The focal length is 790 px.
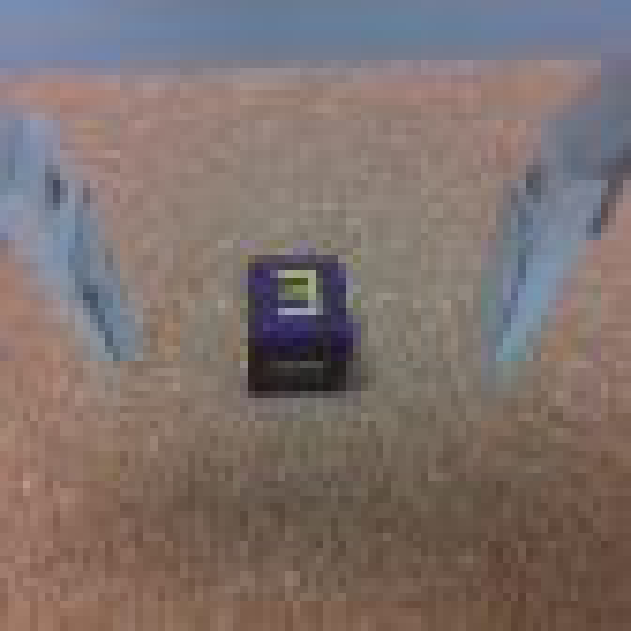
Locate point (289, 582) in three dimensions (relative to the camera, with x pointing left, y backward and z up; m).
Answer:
(0.010, -0.240, -0.081)

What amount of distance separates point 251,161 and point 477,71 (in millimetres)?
141

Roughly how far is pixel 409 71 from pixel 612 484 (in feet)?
0.81

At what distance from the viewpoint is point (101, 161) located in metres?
0.36

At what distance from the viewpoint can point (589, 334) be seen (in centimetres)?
31.0

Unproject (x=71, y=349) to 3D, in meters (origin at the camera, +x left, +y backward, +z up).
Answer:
(0.093, -0.292, -0.012)

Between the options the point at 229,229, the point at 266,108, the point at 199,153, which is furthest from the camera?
the point at 266,108

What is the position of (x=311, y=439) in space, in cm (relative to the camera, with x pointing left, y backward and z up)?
(0.4, -27.3, -4.3)

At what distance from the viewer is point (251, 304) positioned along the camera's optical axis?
264mm

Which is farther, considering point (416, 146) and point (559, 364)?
point (416, 146)

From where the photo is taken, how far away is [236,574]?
0.24m

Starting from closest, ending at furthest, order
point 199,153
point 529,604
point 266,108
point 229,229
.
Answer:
point 529,604 → point 229,229 → point 199,153 → point 266,108

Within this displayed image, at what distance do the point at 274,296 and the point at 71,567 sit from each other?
105 millimetres

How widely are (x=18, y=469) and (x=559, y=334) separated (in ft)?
0.66

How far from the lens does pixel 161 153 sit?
367mm

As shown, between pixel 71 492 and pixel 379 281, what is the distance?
142 millimetres

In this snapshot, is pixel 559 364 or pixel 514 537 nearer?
pixel 514 537

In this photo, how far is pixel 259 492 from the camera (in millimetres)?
259

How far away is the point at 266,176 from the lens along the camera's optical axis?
0.36m

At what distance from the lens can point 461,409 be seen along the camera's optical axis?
284 millimetres

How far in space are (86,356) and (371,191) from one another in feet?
0.48

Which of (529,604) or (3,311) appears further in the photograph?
(3,311)

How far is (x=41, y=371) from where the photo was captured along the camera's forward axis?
28.5 cm
